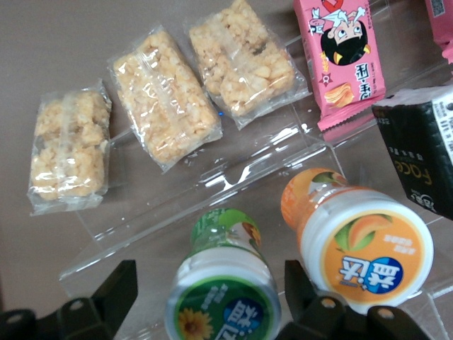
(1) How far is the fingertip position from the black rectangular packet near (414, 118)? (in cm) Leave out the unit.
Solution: 13.4
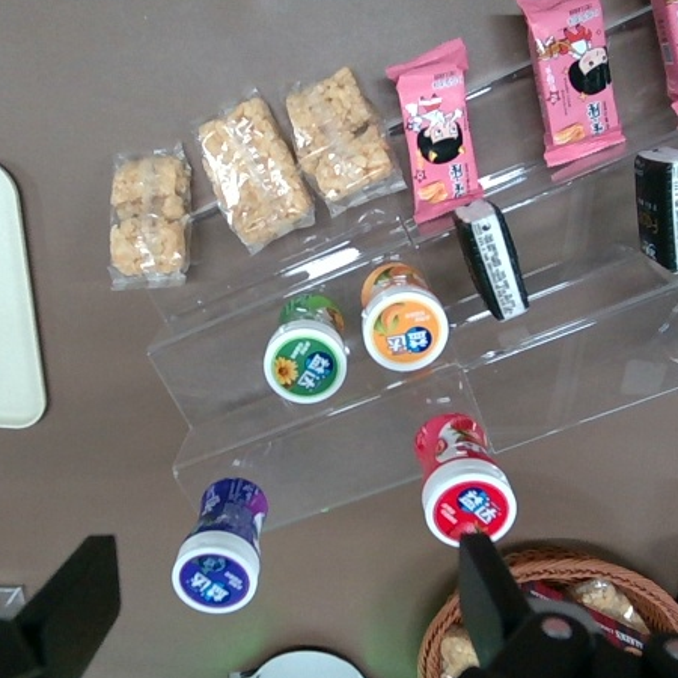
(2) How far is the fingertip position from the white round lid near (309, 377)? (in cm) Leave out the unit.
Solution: 23.2
